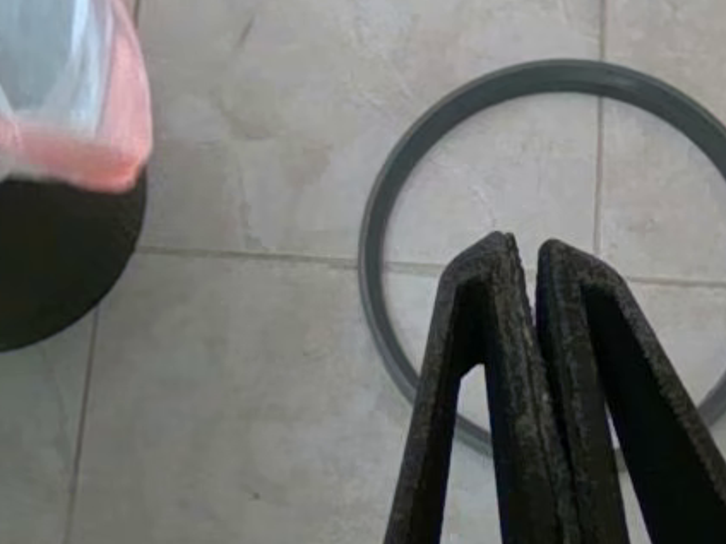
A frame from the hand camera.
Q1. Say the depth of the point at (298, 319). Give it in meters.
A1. About 0.669 m

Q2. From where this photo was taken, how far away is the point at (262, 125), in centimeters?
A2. About 69.7 cm

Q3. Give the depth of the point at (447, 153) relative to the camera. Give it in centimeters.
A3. About 68.2 cm

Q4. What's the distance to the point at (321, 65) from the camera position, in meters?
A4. About 0.702 m

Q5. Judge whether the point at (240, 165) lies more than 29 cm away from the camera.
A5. Yes

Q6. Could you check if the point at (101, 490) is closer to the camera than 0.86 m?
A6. Yes

